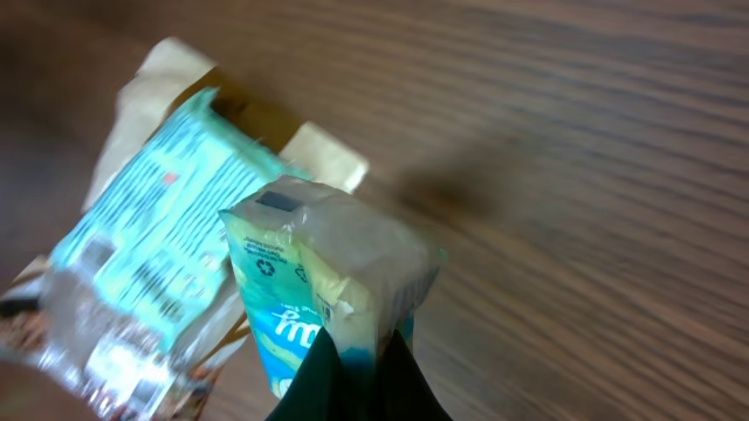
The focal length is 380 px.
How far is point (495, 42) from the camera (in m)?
0.183
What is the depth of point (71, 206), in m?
0.269
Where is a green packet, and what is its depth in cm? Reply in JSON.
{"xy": [144, 246], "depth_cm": 19.5}
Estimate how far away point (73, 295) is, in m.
0.221
